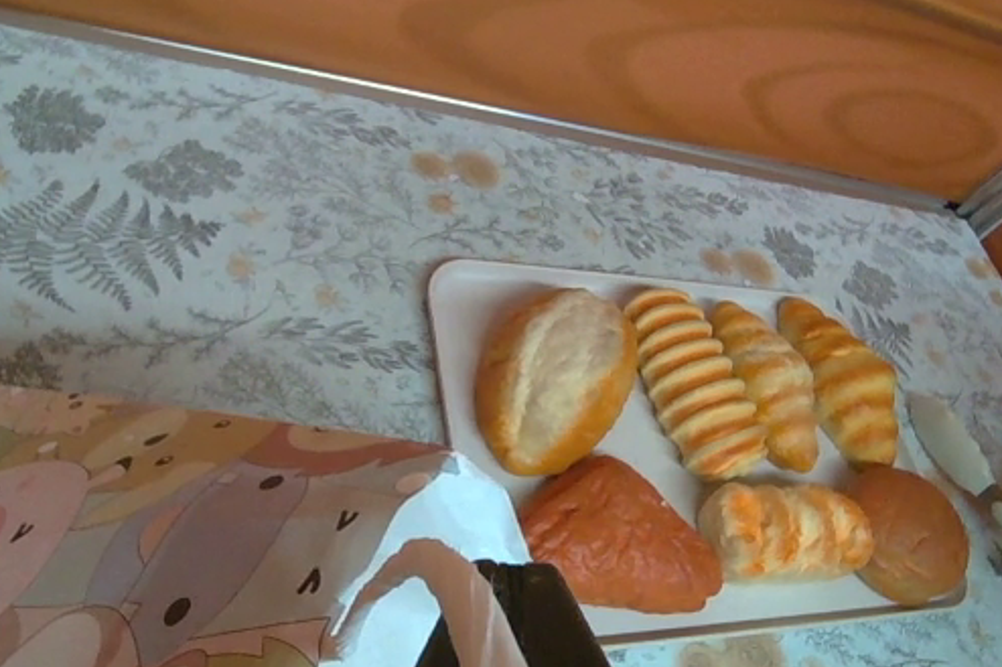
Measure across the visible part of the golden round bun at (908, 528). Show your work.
True size ≈ 8.9 cm
Endpoints: (900, 471), (920, 605)
Size in the image = sqrt((920 - 900)^2 + (605 - 471)^2) = 135 px
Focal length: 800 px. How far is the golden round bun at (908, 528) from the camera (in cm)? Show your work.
Depth = focal length * true size / size in the image = 800 * 8.9 / 135 = 52.7 cm
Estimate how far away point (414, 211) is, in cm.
58.7
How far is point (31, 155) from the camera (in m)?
0.49
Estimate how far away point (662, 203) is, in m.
0.70
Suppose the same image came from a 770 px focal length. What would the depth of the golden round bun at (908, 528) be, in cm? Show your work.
Depth = focal length * true size / size in the image = 770 * 8.9 / 135 = 50.8 cm
